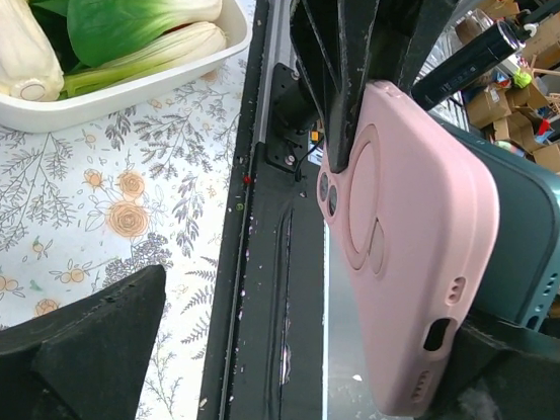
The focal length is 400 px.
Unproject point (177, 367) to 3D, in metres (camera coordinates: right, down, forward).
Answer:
(-0.101, 0.156, 0.382)

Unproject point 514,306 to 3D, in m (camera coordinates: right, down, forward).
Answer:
(0.052, 0.021, 0.086)

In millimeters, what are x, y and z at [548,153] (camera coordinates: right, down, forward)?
(2125, -448, 3118)

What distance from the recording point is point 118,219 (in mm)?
408

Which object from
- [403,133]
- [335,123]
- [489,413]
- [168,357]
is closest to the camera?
[489,413]

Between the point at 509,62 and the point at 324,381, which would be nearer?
the point at 324,381

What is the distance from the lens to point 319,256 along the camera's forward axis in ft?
1.783

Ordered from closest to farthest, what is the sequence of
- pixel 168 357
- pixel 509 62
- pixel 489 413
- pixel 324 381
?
pixel 489 413
pixel 168 357
pixel 324 381
pixel 509 62

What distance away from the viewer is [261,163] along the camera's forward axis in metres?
0.551

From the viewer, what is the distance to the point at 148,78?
39.9cm

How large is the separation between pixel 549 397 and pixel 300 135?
566mm

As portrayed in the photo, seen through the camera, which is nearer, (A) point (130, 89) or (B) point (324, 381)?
(A) point (130, 89)

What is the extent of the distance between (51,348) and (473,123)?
3.566m

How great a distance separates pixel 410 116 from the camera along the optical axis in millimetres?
114

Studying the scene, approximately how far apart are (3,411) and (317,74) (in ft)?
0.586

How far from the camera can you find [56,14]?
0.390 meters

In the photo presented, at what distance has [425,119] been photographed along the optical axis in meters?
0.112

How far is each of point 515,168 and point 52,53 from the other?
1.248ft

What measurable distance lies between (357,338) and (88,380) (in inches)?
18.89

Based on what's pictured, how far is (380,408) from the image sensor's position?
108 mm

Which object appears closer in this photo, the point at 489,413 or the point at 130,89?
the point at 489,413

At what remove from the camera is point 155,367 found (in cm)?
37.0

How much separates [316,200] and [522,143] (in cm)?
321.5
